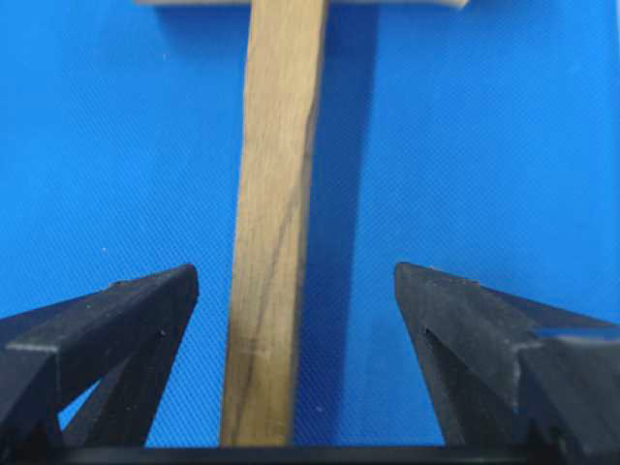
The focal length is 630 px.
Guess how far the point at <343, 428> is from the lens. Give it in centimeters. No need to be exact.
It's 17 centimeters away.

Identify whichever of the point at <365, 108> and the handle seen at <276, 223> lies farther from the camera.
The point at <365, 108> is the more distant one.

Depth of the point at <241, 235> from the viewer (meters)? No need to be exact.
Roughly 0.18 meters.

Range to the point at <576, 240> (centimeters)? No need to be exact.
Estimated at 18 centimeters.

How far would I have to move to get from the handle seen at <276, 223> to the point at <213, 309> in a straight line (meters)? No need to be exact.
Approximately 0.03 meters.

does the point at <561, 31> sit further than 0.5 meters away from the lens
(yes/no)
No

